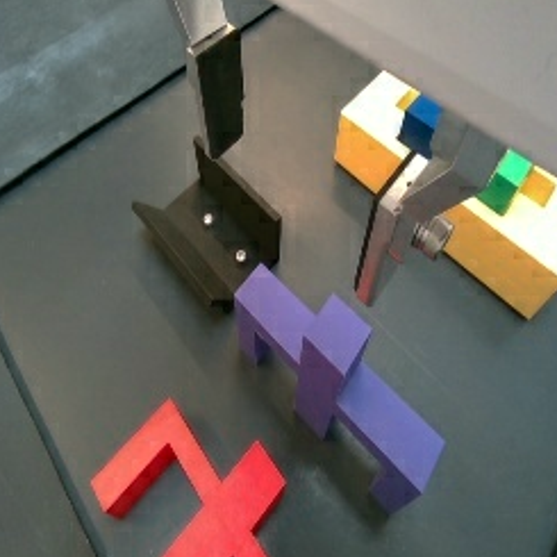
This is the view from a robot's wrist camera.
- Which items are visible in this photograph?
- A black angled holder, a purple piece, a red piece, a yellow block with blue and green parts, and two gripper fingers are visible.
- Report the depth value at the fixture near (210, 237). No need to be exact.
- 36 cm.
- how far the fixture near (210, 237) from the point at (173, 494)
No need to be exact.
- 18 cm.
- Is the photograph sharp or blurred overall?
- The photograph is slightly soft, but the main shapes remain clear.
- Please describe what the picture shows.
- The picture shows a gripper above a dark surface on which several brightly coloured geometric pieces and a black V-shaped holder rest.
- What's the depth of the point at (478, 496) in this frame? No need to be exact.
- 27 cm.
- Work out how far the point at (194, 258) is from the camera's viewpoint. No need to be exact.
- 34 cm.
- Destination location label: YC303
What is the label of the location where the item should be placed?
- YC303
